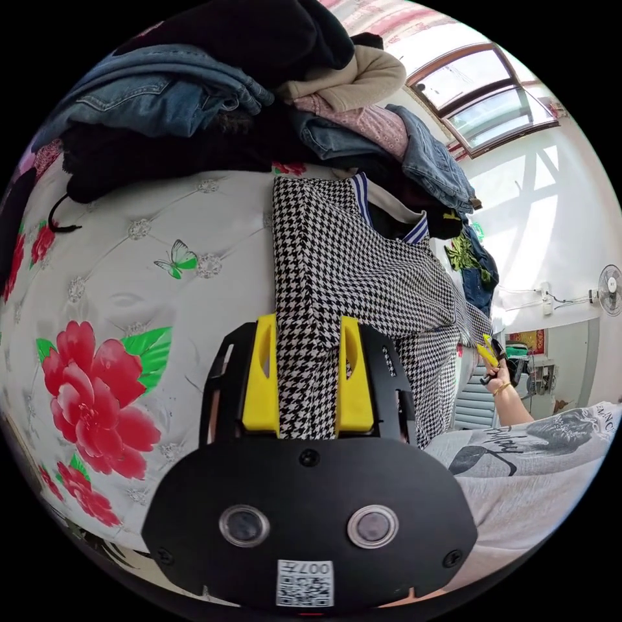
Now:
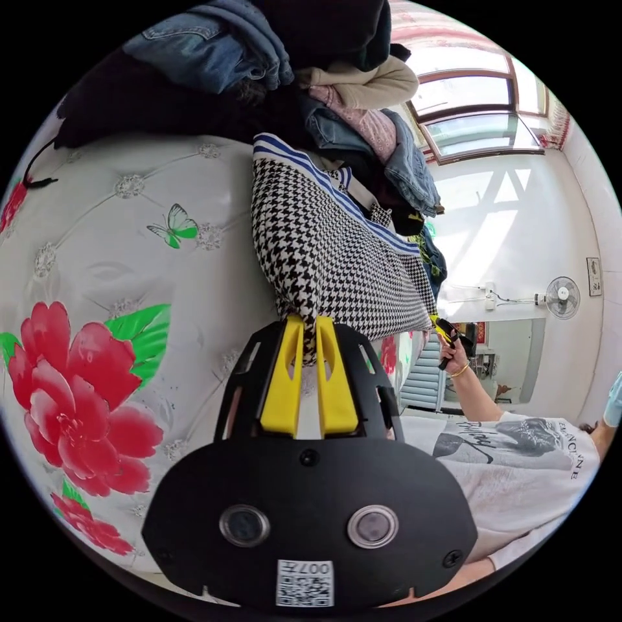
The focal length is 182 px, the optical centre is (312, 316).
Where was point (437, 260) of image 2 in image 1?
[486, 263]
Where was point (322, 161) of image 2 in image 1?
[333, 171]
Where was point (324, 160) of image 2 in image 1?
[336, 170]
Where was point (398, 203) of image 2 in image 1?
[429, 203]
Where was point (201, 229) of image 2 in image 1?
[200, 260]
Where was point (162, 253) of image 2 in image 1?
[167, 283]
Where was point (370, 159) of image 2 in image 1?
[385, 160]
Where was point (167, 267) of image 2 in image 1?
[170, 295]
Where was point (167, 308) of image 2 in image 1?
[169, 330]
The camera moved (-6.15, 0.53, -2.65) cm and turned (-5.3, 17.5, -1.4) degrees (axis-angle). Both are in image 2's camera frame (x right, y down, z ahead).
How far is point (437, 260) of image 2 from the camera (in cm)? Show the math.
Match in image 1: (486, 263)
Lens distortion: too large to triangulate
Depth by eye ≈ 89.1 cm
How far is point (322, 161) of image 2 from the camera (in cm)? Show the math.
Match in image 1: (333, 171)
Lens distortion: too large to triangulate
Depth by eye ≈ 31.8 cm
